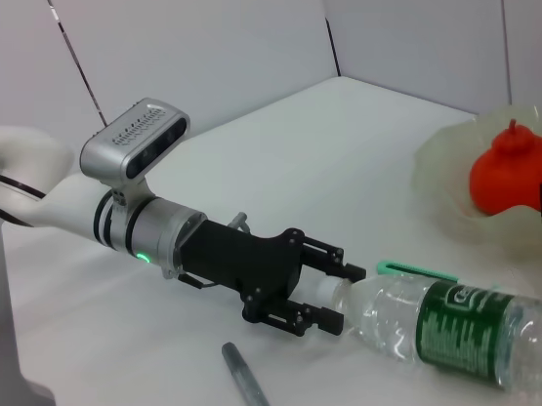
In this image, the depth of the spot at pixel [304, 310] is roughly 44.6 centimetres.
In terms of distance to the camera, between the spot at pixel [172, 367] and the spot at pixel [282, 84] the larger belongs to the spot at pixel [282, 84].
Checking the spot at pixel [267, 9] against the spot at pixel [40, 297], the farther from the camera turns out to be the spot at pixel [267, 9].
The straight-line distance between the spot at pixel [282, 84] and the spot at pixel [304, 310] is 62.0 centimetres.
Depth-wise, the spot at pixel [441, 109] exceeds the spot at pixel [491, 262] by 29.1 centimetres.
